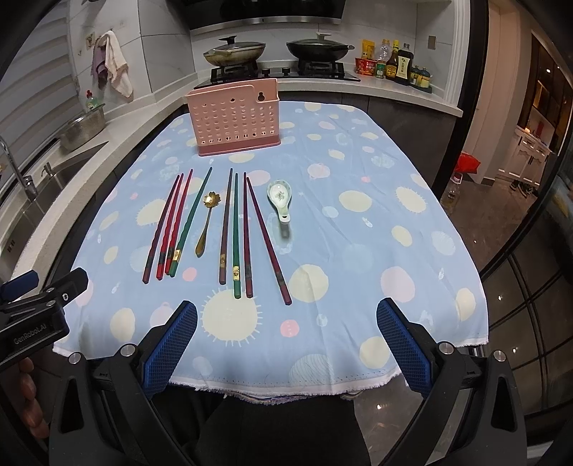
[INFO] the surface at (250, 346) depth from viewpoint: 202 millimetres.
[INFO] nearest pick (the surface at (325, 361), the surface at (270, 274)): The surface at (325, 361).
[INFO] distance camera to the surface at (258, 398): 181 millimetres.
